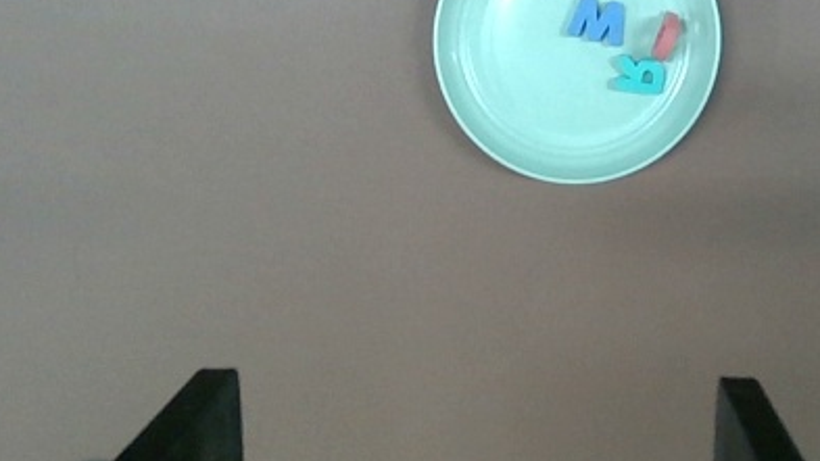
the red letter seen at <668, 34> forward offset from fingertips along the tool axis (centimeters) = 42.2
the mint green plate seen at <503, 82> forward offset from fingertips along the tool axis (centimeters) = 43.1
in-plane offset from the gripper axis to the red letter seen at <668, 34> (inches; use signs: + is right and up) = +4.3, +3.2
